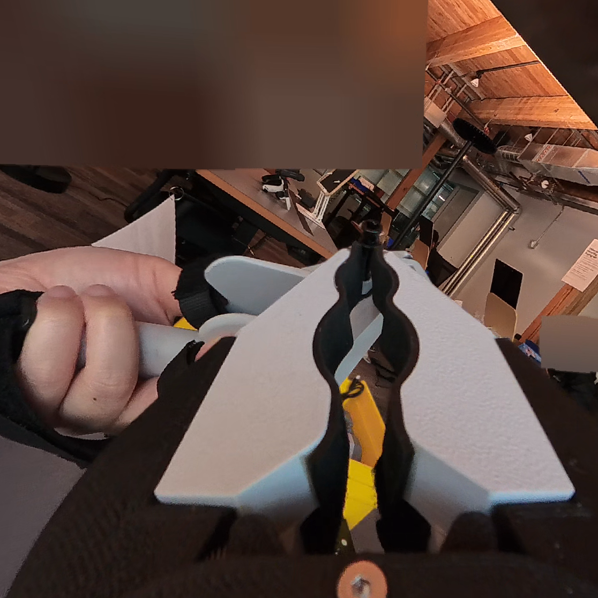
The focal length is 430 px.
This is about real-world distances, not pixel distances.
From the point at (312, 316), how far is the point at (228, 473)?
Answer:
1.6 inches
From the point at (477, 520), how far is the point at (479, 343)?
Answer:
1.6 inches
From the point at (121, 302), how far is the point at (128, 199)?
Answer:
135.8 inches
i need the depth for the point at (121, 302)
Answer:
7.3 inches
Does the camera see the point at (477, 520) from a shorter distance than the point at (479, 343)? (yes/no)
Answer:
yes
